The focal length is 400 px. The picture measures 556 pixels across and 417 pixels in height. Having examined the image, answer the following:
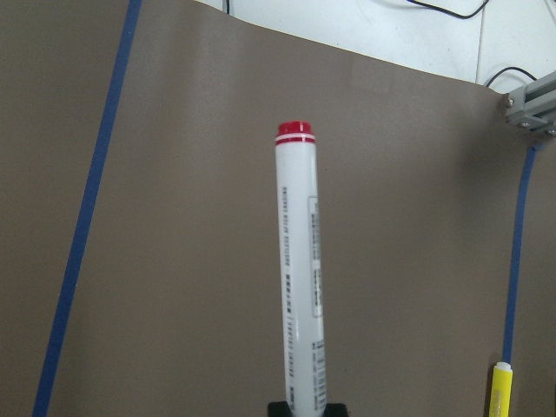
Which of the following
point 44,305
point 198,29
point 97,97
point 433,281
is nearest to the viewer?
point 44,305

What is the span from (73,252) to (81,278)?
21mm

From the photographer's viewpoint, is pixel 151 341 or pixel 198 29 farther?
pixel 198 29

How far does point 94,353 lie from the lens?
1.013 ft

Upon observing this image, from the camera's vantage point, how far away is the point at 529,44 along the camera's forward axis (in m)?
0.52

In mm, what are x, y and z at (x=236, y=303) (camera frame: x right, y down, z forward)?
(-34, 78, 336)

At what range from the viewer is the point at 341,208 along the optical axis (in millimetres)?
364

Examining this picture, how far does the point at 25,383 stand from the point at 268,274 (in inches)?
7.81

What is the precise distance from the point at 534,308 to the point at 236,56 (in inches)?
14.71

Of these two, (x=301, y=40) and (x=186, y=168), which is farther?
(x=301, y=40)

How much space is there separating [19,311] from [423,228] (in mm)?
344

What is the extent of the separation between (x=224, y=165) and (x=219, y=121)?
0.04m

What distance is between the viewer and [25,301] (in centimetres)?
30.1

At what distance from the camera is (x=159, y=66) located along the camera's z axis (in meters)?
0.34

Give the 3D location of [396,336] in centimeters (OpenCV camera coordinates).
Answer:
(10.7, 11.4, 36.4)

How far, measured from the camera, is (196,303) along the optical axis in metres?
0.33

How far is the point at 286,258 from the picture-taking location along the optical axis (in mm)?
137

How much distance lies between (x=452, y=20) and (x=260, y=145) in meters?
0.33

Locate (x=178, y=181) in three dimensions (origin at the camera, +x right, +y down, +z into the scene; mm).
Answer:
(-82, -24, 334)

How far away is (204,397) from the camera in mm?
324

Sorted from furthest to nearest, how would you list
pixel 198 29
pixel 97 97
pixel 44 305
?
pixel 198 29 > pixel 97 97 > pixel 44 305

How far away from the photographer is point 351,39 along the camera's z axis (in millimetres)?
470

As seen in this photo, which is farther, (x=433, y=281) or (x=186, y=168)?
(x=433, y=281)
